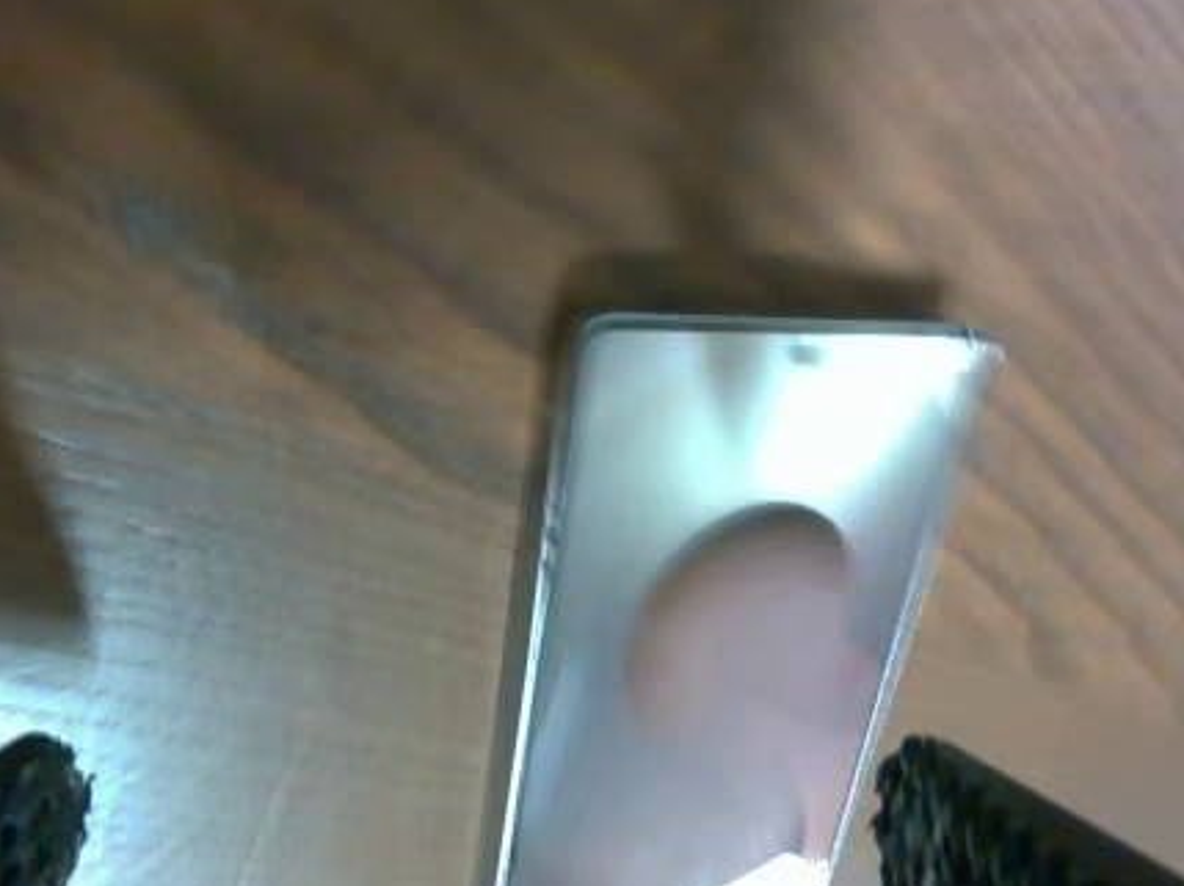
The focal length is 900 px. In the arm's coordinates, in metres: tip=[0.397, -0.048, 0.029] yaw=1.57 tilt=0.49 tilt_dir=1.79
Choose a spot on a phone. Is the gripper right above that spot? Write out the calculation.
Phone: pixel (735, 523)
Spot straight below the gripper: (362, 635)
Gap right in the image: about 0.056 m
Gap up in the image: about 0.010 m
Image right, in the arm's axes = (cos(yaw), sin(yaw)) = (cos(1.57), sin(1.57)) = (0.001, 1.000)
Image up, in the arm's axes = (-sin(yaw), cos(yaw)) = (-1.000, 0.001)
Move = gap right * image right + gap up * image up = 0.056 * (0.001, 1.000) + 0.010 * (-1.000, 0.001) = (-0.010, 0.056) m
Goal = tip + move = (0.397, -0.048) + (-0.010, 0.056) = (0.387, 0.008) m
Distance to move = sqrt((-0.010)^2 + 0.056^2) = 0.057 m
Lined up (within 0.02 m)? 0.057 >= 0.02, so no
